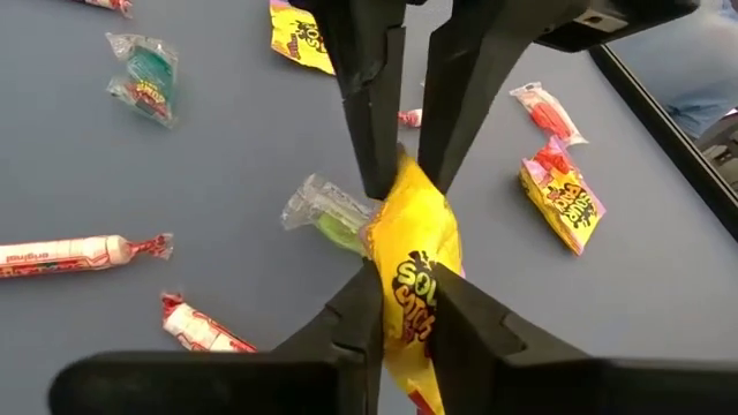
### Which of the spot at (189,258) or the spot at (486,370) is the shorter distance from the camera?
The spot at (486,370).

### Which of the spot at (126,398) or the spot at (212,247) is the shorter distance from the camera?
The spot at (126,398).

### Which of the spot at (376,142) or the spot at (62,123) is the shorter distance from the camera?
The spot at (376,142).

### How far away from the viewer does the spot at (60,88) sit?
Approx. 19.3 centimeters.

